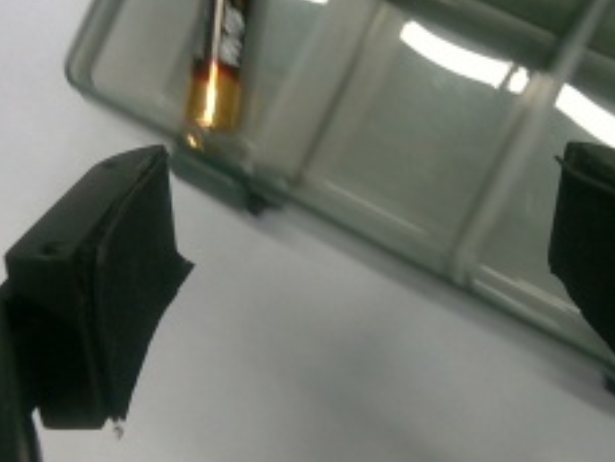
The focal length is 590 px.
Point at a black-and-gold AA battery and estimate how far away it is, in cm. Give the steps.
Location: (213, 108)
Endpoints: (200, 33), (243, 38)
Size in pixels = √((243 - 200)² + (38 - 33)²) = 43 px
Real size ≈ 1.1 cm
Depth = focal length × real size / size in pixels = 590 × 1.1 / 43 = 15.1 cm
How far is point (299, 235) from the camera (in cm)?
16.1
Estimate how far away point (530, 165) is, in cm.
15.0
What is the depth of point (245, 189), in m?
0.128
